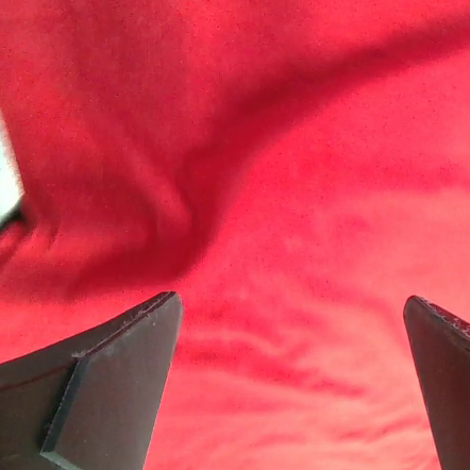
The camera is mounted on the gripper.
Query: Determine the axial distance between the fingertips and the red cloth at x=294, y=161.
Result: about 0.065 m
